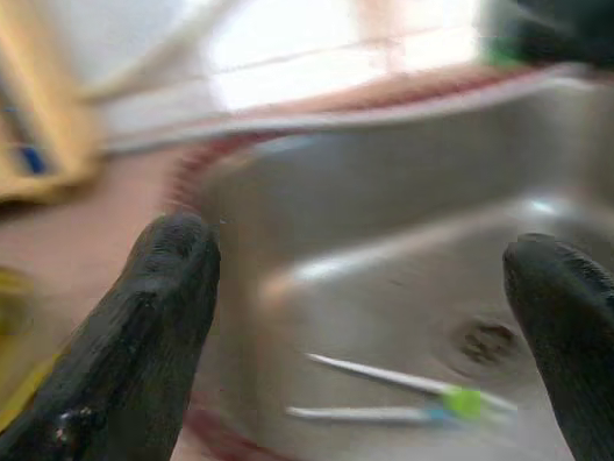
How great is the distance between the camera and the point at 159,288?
0.07 meters

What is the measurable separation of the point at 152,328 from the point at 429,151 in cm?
41.5

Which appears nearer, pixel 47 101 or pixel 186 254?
pixel 186 254

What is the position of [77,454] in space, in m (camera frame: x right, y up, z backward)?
(-0.026, -0.025, -0.054)

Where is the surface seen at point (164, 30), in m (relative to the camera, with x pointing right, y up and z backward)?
(-0.128, 0.180, -0.431)

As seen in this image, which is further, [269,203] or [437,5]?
[437,5]

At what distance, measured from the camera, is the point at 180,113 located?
1.525 feet

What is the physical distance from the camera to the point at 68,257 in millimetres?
276

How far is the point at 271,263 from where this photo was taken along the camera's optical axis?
17.13 inches

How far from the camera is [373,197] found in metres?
0.46

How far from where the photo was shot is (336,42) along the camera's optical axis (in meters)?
0.47

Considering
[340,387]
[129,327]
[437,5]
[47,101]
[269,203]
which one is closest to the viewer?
[129,327]

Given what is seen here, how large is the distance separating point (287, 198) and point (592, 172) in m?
0.31

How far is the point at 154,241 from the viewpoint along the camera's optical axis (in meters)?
0.09

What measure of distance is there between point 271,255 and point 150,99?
18.8 cm

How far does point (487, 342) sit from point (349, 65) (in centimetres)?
30.4

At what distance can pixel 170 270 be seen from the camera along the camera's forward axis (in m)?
0.08

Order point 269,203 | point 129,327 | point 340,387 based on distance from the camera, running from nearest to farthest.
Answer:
point 129,327
point 340,387
point 269,203

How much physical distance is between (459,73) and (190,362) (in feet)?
1.53

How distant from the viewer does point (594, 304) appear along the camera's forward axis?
0.07 meters

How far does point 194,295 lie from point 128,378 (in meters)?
0.02

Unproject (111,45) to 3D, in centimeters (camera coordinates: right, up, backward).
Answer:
(-17.3, 16.4, -42.6)

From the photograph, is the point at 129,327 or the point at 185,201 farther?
the point at 185,201
